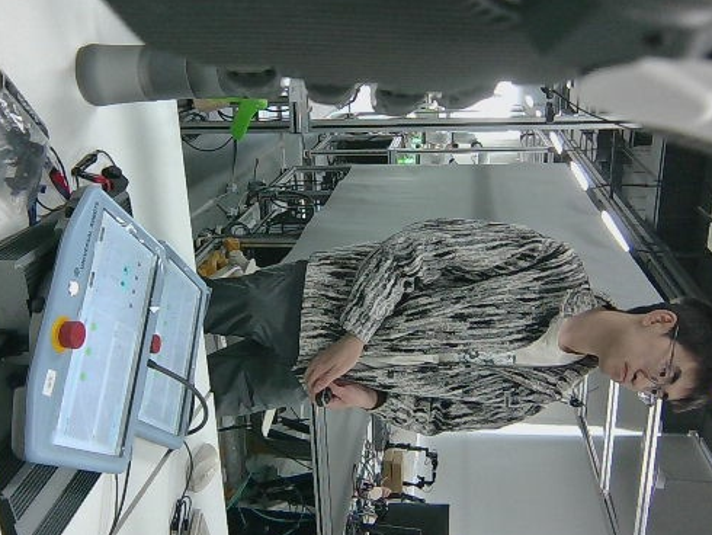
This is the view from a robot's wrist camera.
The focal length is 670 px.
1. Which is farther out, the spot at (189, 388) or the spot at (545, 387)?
the spot at (545, 387)
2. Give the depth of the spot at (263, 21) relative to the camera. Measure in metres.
0.09 metres
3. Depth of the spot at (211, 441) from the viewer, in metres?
1.37 metres
